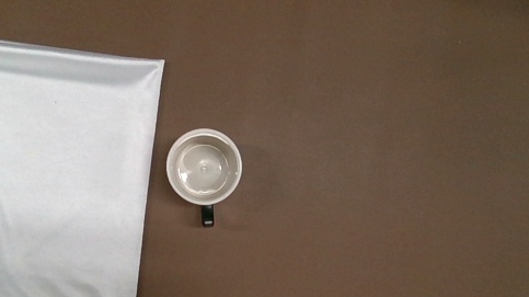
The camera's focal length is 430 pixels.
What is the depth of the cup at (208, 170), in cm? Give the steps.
Actual size: about 10.0 cm
Endpoints: (179, 195), (235, 148)
Apparent size = sqrt((235 - 179)^2 + (195 - 148)^2) = 73 px
Depth = focal length * actual size / apparent size = 430 * 10.0 / 73 = 58.9 cm
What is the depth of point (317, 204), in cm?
61.9
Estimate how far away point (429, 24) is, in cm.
62.1
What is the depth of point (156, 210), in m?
0.615
